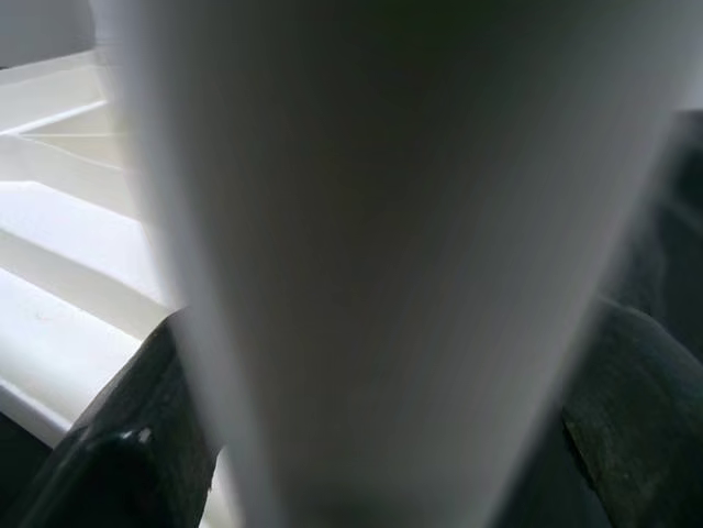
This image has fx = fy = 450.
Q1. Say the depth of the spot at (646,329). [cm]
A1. 7.0

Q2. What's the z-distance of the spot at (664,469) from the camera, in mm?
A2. 61

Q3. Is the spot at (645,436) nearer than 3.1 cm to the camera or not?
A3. No

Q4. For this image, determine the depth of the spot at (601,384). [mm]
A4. 71

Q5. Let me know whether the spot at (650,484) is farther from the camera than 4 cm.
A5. Yes

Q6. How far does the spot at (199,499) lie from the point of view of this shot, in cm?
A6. 7.3

